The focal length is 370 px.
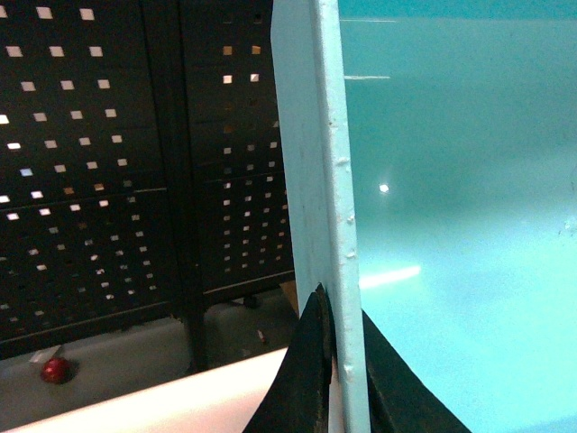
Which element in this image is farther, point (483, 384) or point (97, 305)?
point (97, 305)

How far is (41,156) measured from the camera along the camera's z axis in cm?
45.0

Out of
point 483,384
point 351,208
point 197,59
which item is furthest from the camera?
point 197,59

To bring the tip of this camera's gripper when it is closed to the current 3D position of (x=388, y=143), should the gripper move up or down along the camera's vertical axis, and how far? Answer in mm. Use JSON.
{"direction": "up", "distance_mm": 62}

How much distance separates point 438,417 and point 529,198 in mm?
170

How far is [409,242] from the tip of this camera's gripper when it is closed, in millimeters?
89

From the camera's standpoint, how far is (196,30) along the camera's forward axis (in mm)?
394

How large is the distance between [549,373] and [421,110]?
0.146 metres

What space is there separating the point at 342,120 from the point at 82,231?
0.587 metres

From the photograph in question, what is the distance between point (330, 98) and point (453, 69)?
0.503ft

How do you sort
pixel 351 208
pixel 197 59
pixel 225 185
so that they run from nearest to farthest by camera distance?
pixel 351 208 → pixel 197 59 → pixel 225 185

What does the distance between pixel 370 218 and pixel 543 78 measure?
0.126 m

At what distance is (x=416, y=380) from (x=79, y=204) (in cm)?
56.1

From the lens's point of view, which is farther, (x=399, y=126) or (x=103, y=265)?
(x=103, y=265)

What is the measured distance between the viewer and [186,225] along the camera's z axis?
619 millimetres

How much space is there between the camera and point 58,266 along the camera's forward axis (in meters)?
0.562

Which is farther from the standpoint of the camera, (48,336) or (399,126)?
(48,336)

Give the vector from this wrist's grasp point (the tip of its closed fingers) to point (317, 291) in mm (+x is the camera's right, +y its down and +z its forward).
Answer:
(-4, -6, -6)

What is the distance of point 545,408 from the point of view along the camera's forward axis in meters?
0.179

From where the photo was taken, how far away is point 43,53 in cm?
37.3

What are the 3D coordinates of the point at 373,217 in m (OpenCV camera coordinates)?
(0.036, -0.004, 0.173)

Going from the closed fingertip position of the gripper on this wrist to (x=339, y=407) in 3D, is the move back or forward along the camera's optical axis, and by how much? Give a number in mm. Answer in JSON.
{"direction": "back", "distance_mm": 31}

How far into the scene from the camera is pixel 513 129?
192 mm

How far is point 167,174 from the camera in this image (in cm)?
54.3

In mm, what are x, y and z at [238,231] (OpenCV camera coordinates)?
(-105, 9, 650)

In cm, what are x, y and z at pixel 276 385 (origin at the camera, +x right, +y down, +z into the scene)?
(-0.4, 3.0, 6.7)

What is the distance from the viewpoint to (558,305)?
0.190 metres
